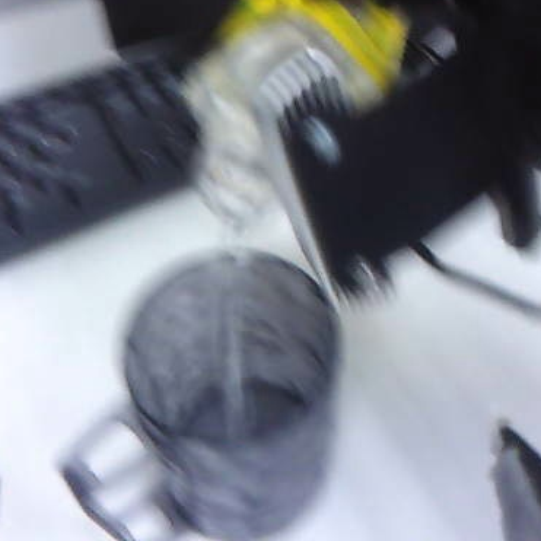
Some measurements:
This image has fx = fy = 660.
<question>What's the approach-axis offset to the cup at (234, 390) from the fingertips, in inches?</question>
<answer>~6.7 in.</answer>
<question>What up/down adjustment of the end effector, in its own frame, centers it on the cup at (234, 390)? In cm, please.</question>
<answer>Down: 16.1 cm.</answer>
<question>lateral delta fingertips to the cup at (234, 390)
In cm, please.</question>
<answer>Left: 2.7 cm.</answer>
